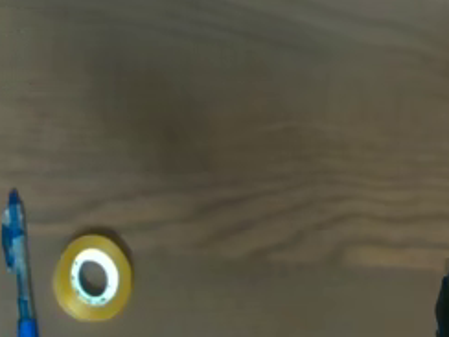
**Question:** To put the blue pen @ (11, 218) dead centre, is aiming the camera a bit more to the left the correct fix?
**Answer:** yes

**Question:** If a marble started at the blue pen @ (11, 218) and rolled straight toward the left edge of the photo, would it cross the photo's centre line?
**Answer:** no

